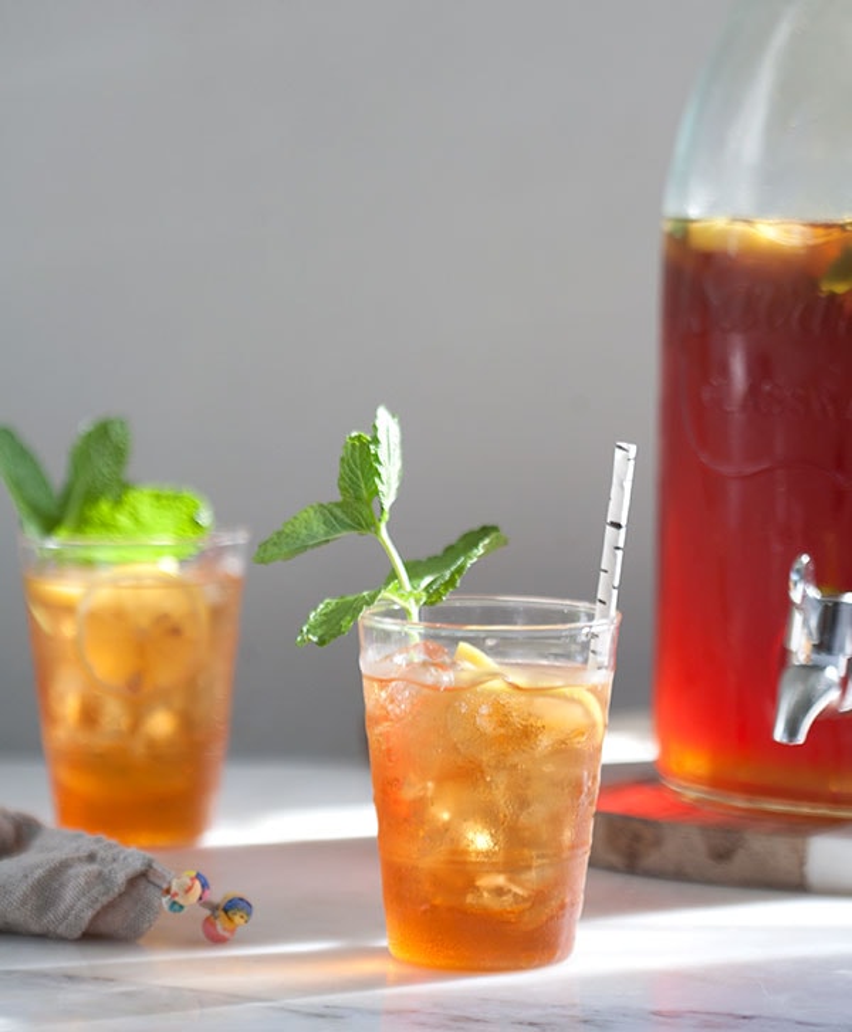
[request] Hey, which is nearer the camera, the glass rim located at (401, 616) or the lemon slice located at (142, 630)?
A. the lemon slice
B. the glass rim
[reply] B.
[request] Give the depth of the mint leaf located at (317, 528) relative to the camera.
A. 23.8 in
B. 33.5 in
[reply] B.
[request] How far back from the lens is the green mint garnish located at (371, 520)?
A. 54.3 in
B. 87.5 in
C. 20.9 in
D. 33.7 in
[reply] D.
[request] What's the front-to-back distance from the tall glass of iced tea located at (484, 774) to the spot at pixel (844, 764), relative to the camera?
A. 22.8 in
B. 11.3 in
C. 46.2 in
D. 5.6 in
[reply] D.
[request] the camera and the spot at pixel (332, 518) more than 60 in apart?
A. No
B. Yes
[reply] A.
[request] Give me the depth of the spot at pixel (367, 134).
A. 29.2 in
B. 49.8 in
[reply] B.
[request] For this image, determine the depth of the spot at pixel (421, 868).
A. 17.0 in
B. 31.9 in
[reply] B.
